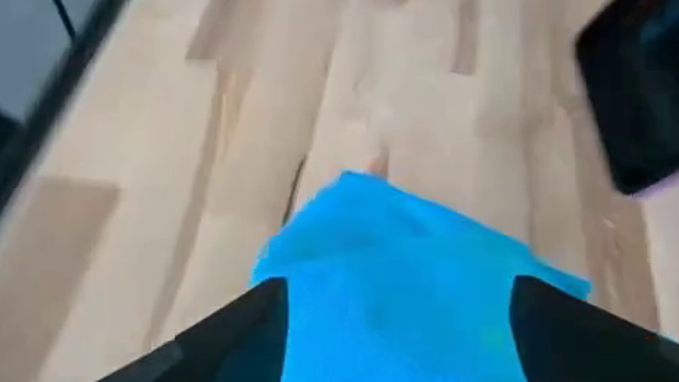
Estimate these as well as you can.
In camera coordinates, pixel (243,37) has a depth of 31.4 cm.
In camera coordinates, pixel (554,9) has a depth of 34.1 cm.
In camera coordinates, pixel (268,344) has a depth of 8.2 cm.
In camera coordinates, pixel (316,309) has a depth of 20.8 cm.
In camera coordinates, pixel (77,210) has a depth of 23.9 cm.
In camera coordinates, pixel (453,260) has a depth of 22.1 cm.
